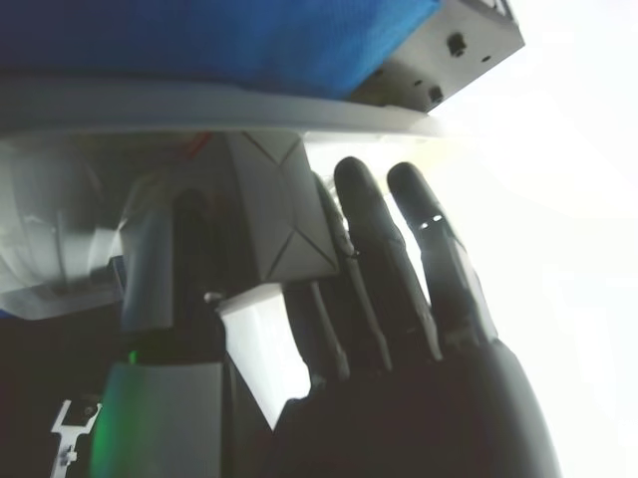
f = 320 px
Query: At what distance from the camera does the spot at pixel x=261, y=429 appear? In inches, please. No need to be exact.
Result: Its depth is about 18 in.
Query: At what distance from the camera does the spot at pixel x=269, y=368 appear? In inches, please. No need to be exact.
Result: Its depth is about 18 in.
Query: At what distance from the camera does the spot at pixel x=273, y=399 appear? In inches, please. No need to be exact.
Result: Its depth is about 18 in.
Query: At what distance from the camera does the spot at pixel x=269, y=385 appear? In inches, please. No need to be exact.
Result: Its depth is about 18 in.
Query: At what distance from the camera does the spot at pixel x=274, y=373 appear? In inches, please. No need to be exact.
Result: Its depth is about 18 in.
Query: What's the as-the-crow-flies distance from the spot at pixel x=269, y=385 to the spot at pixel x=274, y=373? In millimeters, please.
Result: Around 20 mm.
